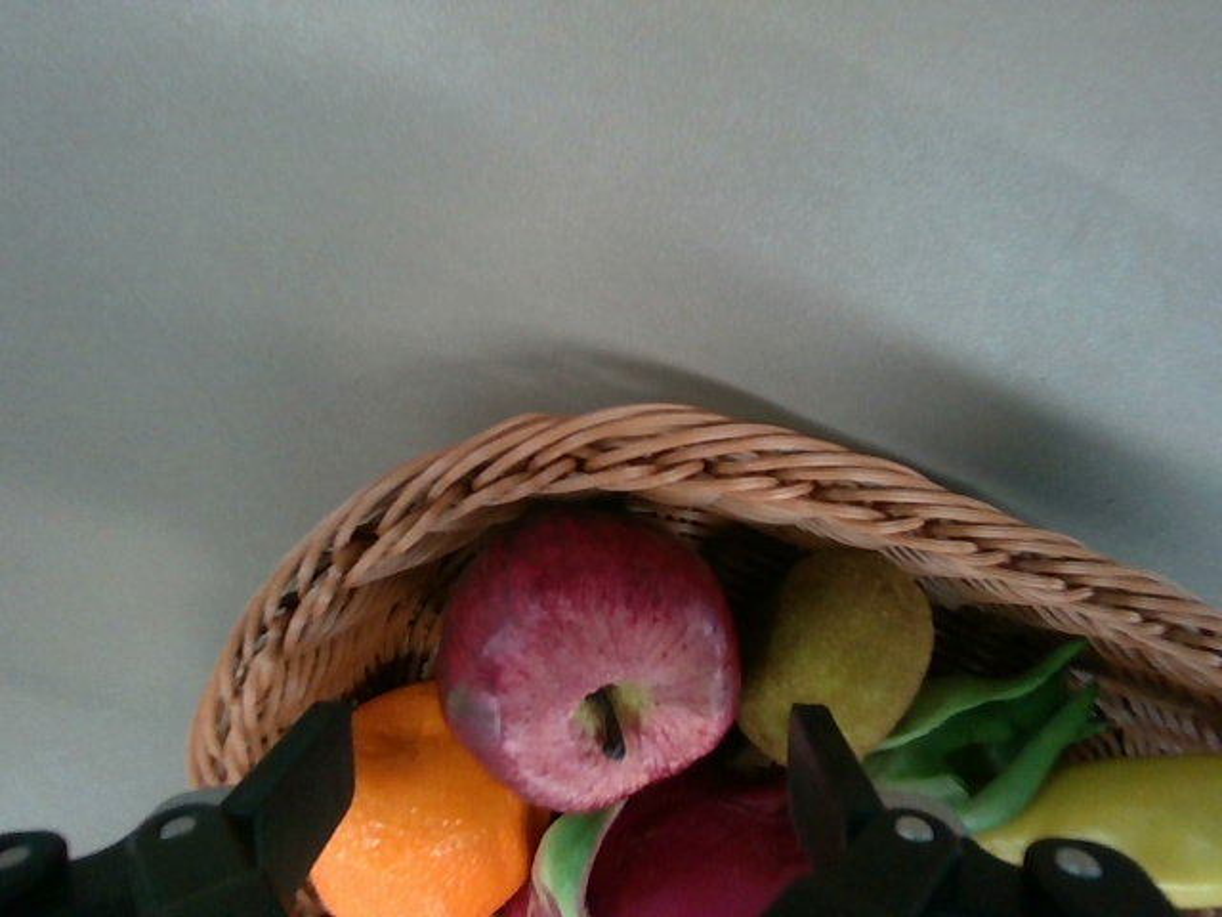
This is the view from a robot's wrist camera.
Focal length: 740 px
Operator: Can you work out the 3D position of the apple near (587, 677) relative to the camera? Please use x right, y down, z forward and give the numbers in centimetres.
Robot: [-0.7, 4.6, 16.1]
